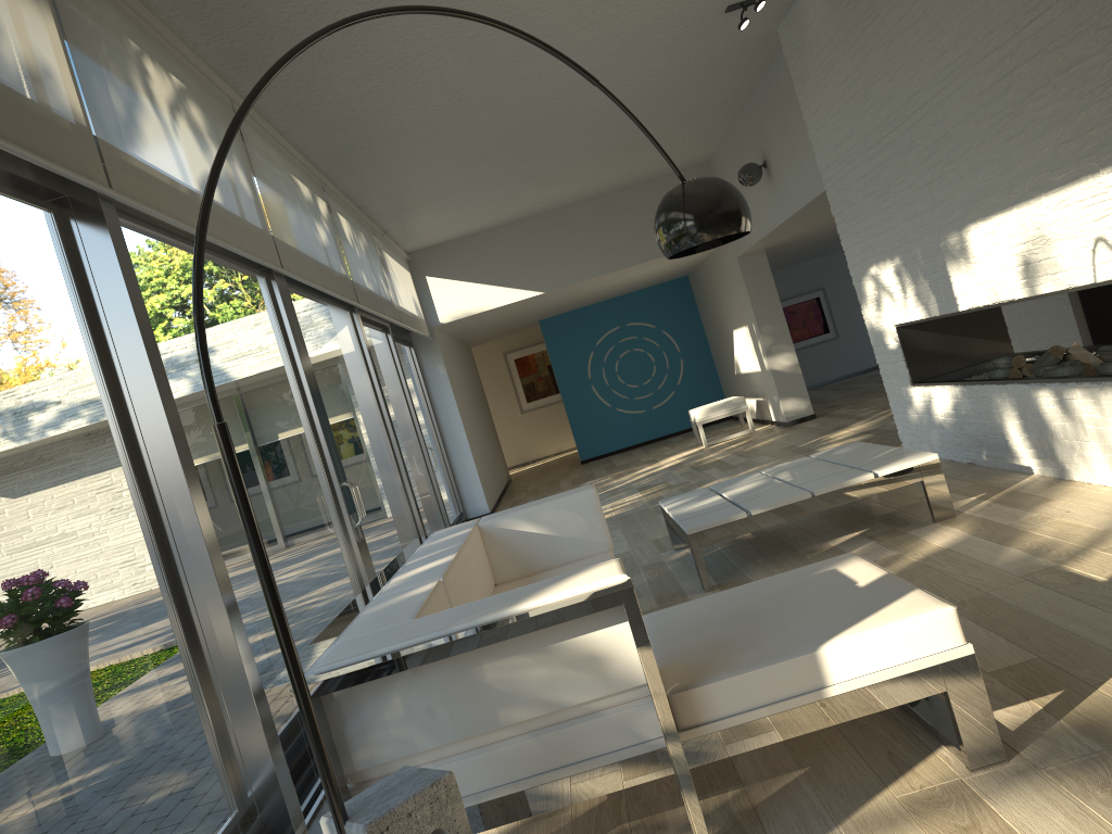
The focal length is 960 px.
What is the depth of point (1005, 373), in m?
5.368
